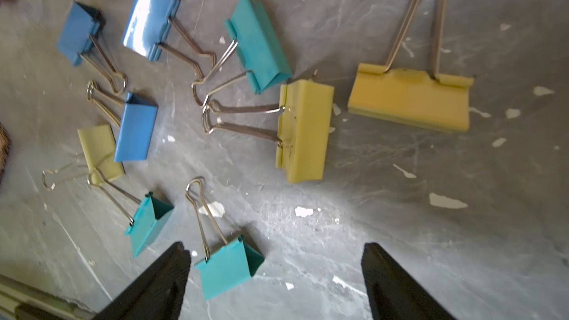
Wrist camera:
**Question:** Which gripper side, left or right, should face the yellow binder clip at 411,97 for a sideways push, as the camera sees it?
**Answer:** right

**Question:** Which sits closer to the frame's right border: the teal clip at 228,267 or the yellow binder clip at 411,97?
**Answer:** the yellow binder clip

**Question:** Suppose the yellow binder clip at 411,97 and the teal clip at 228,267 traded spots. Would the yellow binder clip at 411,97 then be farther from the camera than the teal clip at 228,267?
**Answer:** yes

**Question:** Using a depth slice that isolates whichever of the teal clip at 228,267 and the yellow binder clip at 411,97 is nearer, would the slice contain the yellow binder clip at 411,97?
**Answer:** yes

